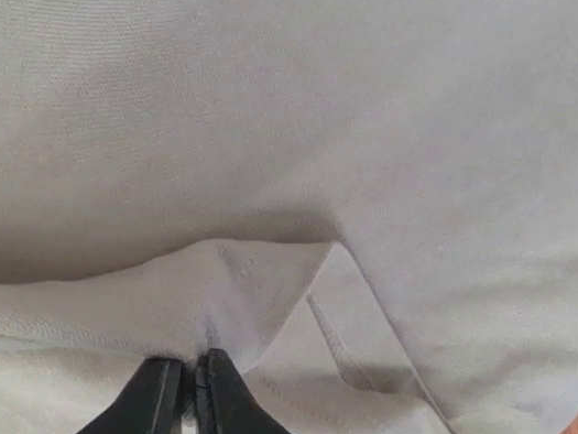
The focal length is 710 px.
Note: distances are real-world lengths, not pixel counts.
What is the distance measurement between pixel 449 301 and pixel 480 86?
7.0 cm

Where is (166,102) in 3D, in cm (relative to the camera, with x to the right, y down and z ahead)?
(-2.8, -2.6, 16.1)

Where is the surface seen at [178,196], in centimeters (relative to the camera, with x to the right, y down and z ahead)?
(-2.7, -0.5, 17.3)

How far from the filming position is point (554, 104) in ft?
0.684

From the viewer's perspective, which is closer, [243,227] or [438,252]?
[243,227]

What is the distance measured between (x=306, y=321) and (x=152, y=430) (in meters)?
0.119

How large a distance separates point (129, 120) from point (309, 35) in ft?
0.150

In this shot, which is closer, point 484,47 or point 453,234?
point 484,47

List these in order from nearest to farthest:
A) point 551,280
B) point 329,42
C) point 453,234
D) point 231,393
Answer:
point 231,393 < point 329,42 < point 453,234 < point 551,280

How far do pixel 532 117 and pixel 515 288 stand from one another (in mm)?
59

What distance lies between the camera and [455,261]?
22.4 cm

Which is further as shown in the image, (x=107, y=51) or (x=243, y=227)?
(x=243, y=227)

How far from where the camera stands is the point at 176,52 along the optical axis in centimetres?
15.6

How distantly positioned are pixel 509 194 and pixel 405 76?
5.7 cm

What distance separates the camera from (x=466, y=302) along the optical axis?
23.4cm

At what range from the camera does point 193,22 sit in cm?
15.5

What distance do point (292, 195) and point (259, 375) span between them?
5.7 cm

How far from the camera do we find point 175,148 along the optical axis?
0.547 ft

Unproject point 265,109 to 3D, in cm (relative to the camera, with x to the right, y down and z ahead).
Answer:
(-0.6, -2.5, 17.2)

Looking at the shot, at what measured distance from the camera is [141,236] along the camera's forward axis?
0.174 meters

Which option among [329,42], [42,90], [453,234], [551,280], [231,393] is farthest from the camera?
[551,280]

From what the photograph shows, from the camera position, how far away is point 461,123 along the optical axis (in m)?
0.199

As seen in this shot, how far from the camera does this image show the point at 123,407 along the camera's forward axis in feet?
0.326
